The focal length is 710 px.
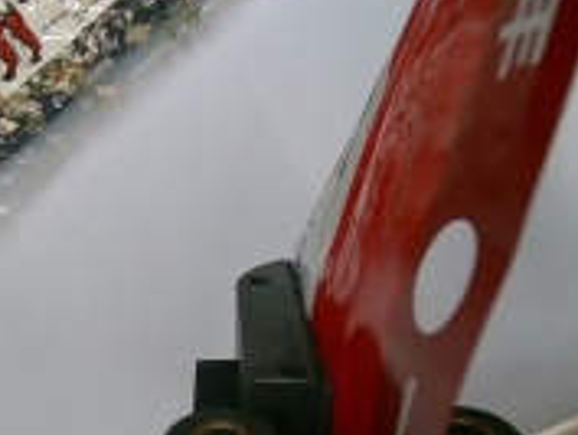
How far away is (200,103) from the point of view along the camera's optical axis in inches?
14.00

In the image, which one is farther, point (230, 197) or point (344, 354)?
point (230, 197)

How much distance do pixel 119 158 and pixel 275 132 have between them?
7.8 centimetres

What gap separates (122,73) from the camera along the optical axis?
351 mm

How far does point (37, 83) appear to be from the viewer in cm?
34.8

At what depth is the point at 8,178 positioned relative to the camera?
33.5 centimetres

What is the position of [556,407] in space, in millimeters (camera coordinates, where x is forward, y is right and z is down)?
(309, 115, 82)

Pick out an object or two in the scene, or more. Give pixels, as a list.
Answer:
- flat red packet (462, 155)

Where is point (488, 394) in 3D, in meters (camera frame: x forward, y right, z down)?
(0.311, 0.086, 0.077)

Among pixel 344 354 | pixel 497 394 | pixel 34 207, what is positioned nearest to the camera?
pixel 344 354

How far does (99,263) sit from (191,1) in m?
0.139

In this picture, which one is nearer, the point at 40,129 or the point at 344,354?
the point at 344,354

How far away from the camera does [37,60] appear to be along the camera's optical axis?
35.1cm

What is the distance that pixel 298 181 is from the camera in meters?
0.342

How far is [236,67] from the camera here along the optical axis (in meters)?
0.362

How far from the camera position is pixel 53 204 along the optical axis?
13.31 inches

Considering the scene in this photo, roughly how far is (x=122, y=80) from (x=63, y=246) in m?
0.087

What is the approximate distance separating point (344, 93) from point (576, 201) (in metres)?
0.120
